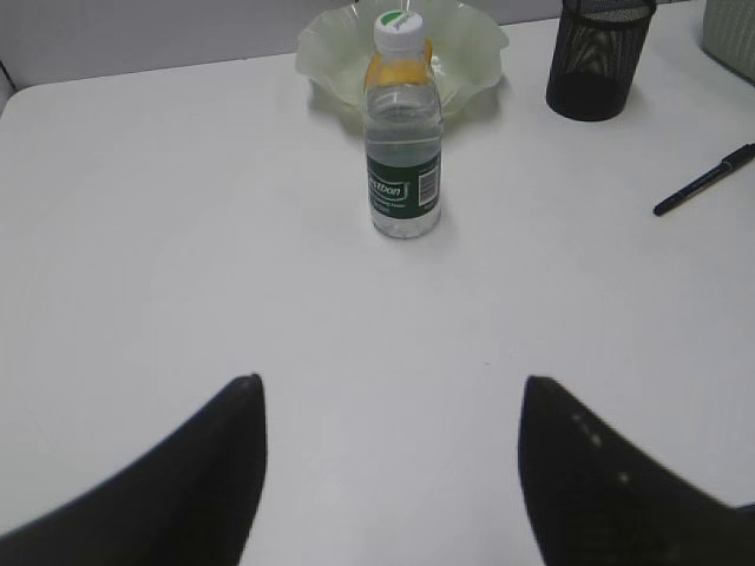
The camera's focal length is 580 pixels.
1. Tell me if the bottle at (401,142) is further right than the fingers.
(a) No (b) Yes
(b)
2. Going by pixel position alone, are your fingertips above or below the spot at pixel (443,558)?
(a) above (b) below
(a)
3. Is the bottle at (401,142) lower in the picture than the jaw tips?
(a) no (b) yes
(a)
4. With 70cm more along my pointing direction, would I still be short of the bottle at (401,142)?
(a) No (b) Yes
(a)
